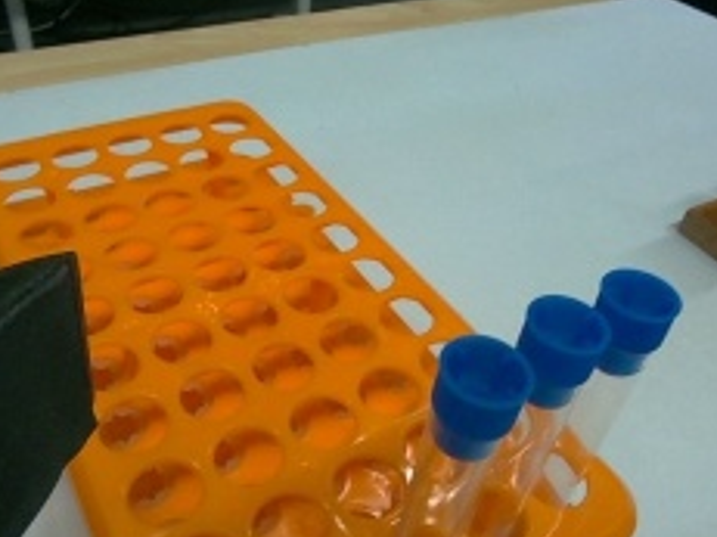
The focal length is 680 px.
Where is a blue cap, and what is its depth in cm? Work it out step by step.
Pixel: (563, 339)
Endpoints: (531, 398), (580, 301)
Span in the image = √((580 − 531)² + (398 − 301)²) = 109 px
True span ≈ 2.2 cm
Depth = focal length × true span ÷ span in the image = 680 × 2.2 ÷ 109 = 13.7 cm
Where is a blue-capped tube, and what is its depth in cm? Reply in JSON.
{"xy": [485, 374], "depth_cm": 11.8}
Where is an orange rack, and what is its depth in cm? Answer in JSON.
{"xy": [271, 327], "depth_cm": 21.3}
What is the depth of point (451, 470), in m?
0.13
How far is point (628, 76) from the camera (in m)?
0.51
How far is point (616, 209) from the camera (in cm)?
36.9
